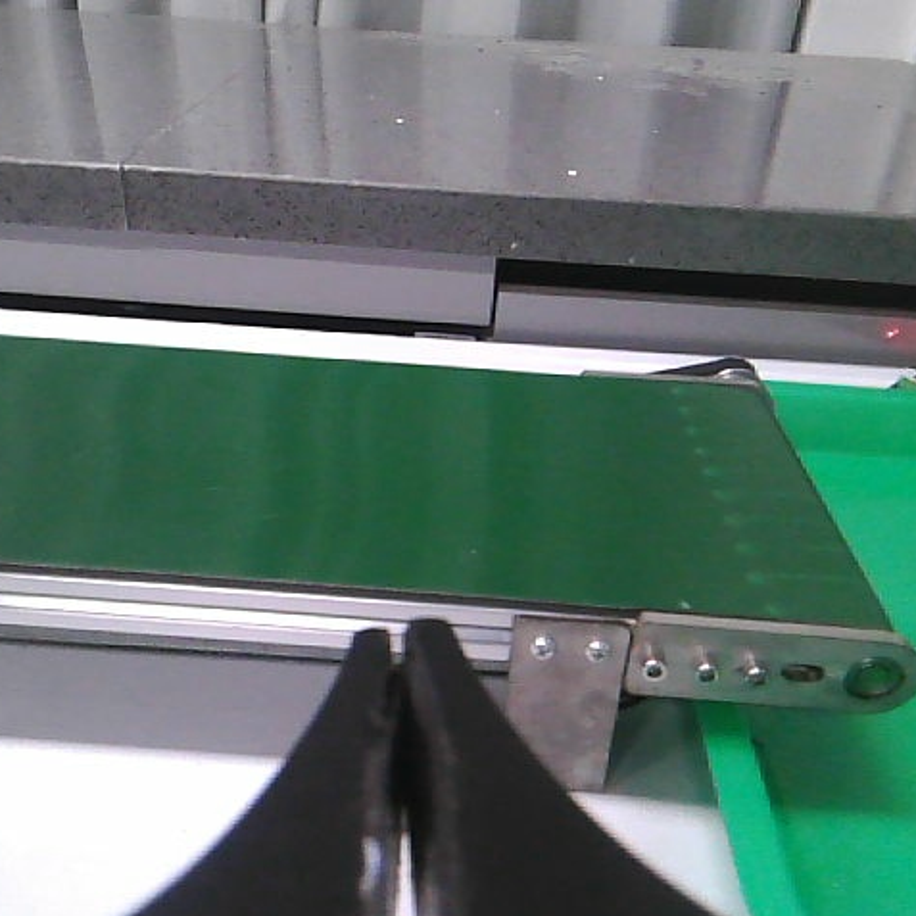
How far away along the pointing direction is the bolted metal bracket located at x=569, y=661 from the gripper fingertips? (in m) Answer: Moving straight along its axis, the tool tip reaches the level of the bolted metal bracket located at x=569, y=661 after 0.137 metres.
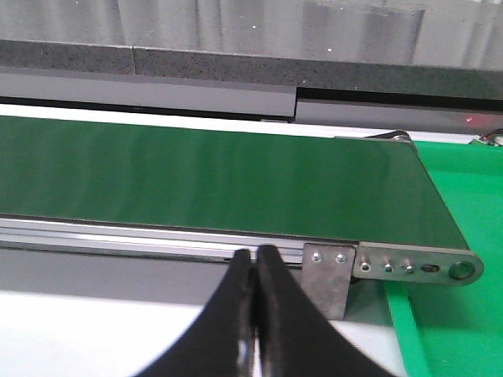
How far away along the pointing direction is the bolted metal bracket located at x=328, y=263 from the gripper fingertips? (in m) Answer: Moving straight along its axis, the tool tip reaches the level of the bolted metal bracket located at x=328, y=263 after 0.137 metres.
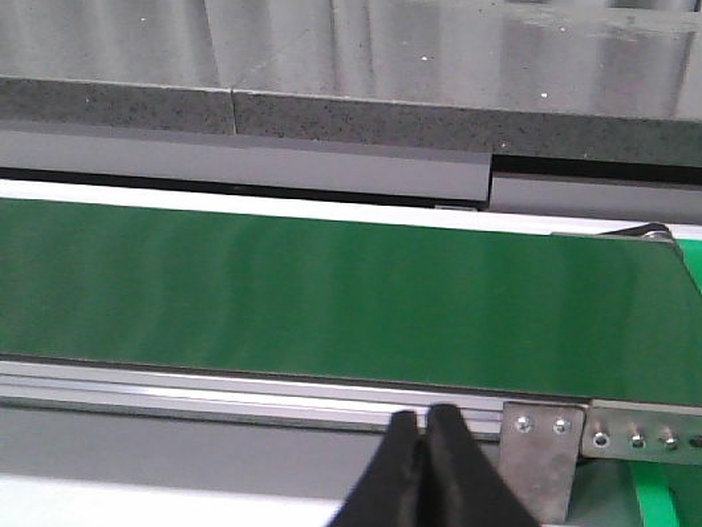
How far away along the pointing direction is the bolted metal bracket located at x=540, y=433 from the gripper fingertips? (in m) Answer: Moving straight along its axis, the tool tip reaches the level of the bolted metal bracket located at x=540, y=433 after 0.137 metres.
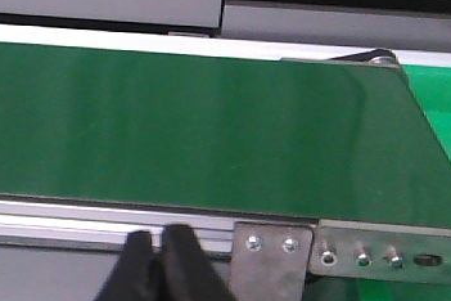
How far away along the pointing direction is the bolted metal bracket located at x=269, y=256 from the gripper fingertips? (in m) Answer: Moving straight along its axis, the tool tip reaches the level of the bolted metal bracket located at x=269, y=256 after 0.138 metres.
